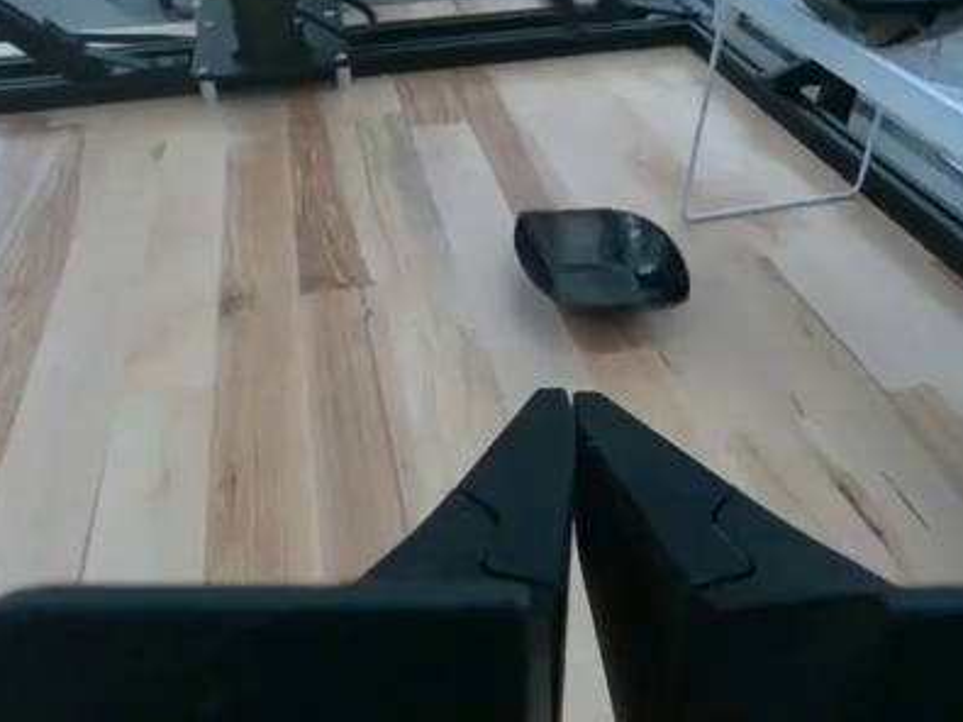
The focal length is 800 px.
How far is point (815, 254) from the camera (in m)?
0.46
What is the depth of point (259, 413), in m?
0.36
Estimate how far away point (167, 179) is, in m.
0.53
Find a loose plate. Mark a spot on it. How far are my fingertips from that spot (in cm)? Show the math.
Where the fingertips would meet: at (571, 424), depth ≈ 10.9 cm
Loose plate: at (603, 252), depth ≈ 41.3 cm
Ahead = object depth - fingertip depth = 41.3 - 10.9 = 30.4 cm
Right of the fingertips ≈ 4.6 cm
Down from the fingertips ≈ -3.7 cm
Distance = sqrt(ahead^2 + right^2 + down^2) = sqrt(30.4^2 + 4.6^2 + (-3.7)^2) = 31.0 cm
